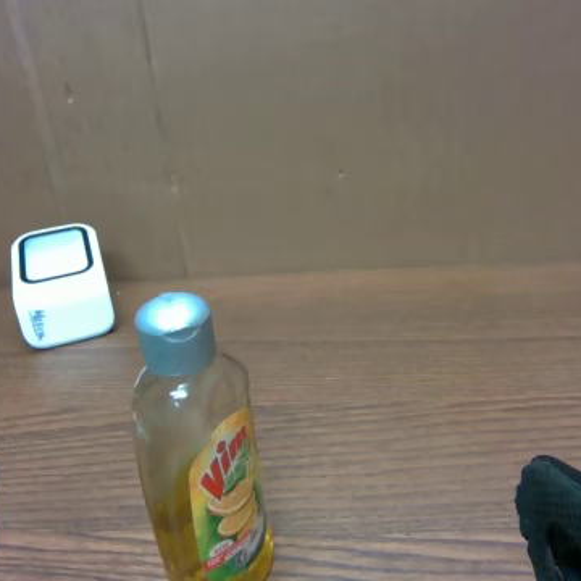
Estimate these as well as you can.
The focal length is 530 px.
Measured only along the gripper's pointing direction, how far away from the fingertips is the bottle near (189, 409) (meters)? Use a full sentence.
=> The forward distance from the fingertips along the approach axis to the bottle near (189, 409) is 0.109 meters.
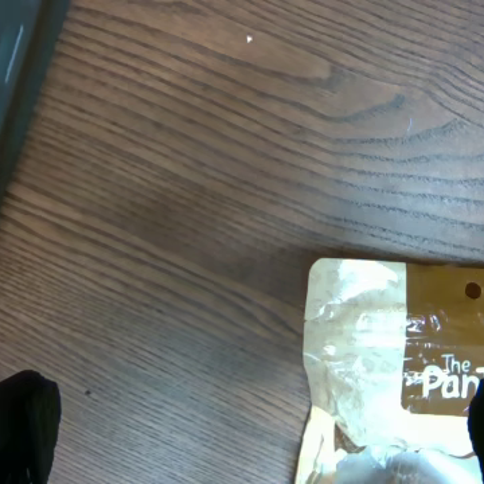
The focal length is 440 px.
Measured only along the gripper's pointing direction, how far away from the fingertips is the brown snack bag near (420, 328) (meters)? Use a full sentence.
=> The forward distance from the fingertips along the approach axis to the brown snack bag near (420, 328) is 0.082 meters.
